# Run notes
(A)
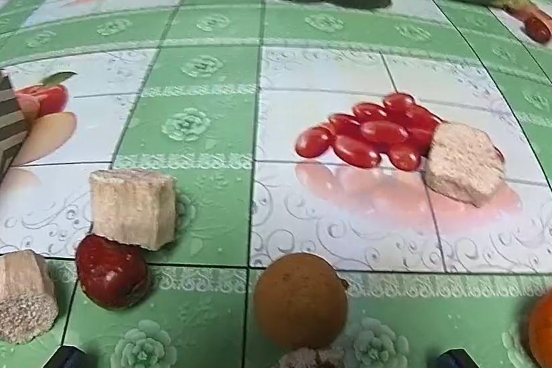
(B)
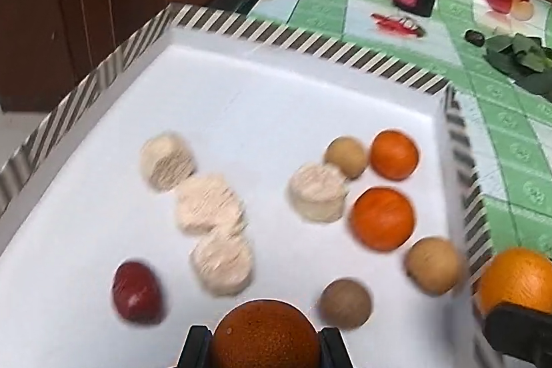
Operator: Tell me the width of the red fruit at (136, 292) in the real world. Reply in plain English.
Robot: Side to side, the width of the red fruit at (136, 292) is about 0.8 in.
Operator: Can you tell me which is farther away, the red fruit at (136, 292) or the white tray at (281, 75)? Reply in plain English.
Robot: In terms of distance to the camera, between the red fruit at (136, 292) and the white tray at (281, 75) the larger belongs to the white tray.
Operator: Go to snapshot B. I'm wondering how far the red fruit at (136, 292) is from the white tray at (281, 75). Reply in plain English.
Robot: The actual distance between the white tray at (281, 75) and the red fruit at (136, 292) is close to 8.5 in.
